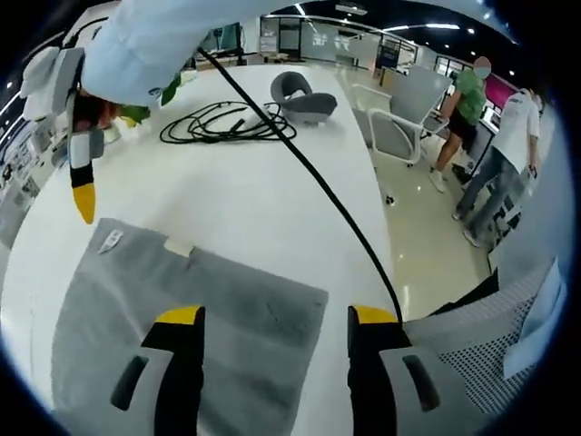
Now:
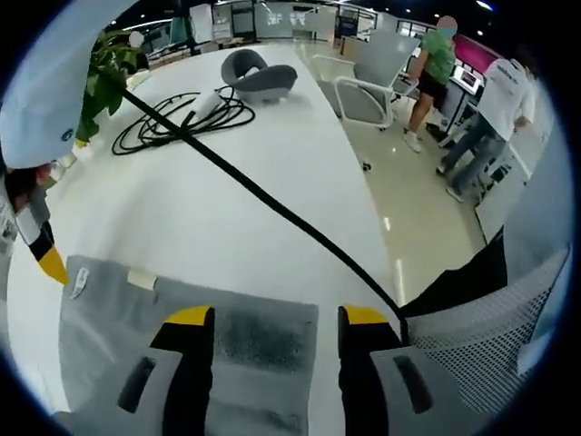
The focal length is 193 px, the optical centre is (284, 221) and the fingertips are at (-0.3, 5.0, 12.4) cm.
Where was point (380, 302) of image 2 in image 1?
[390, 303]
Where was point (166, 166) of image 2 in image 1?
[214, 162]
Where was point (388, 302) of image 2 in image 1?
[396, 307]
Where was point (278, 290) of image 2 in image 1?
[297, 274]
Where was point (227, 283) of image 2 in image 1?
[256, 263]
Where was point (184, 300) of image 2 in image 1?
[215, 270]
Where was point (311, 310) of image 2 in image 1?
[322, 294]
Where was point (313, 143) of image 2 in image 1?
[343, 166]
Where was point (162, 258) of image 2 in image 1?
[201, 233]
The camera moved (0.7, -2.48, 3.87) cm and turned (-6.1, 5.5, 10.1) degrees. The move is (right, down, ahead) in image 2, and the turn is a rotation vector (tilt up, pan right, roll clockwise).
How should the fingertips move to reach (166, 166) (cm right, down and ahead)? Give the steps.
Same point in image 1: (214, 162)
Lens distortion: too large to triangulate
Depth ≈ 22.7 cm
Right of the camera ≈ -16.6 cm
Down from the camera ≈ -7.6 cm
Offset = (right, down, depth) − fingertips = (-16.6, -7.6, 22.7) − (-0.3, 5.0, 12.4) = (-16.3, -12.6, 10.3) cm
Between the fingers? no
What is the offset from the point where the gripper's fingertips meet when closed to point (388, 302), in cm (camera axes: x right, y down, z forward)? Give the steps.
Same point in image 1: (396, 307)
Lens distortion: too large to triangulate
Depth ≈ 13.4 cm
Right of the camera ≈ 8.7 cm
Down from the camera ≈ 6.8 cm
Offset = (right, down, depth) − fingertips = (8.7, 6.8, 13.4) − (-0.3, 5.0, 12.4) = (9.0, 1.8, 1.0) cm
Between the fingers? no
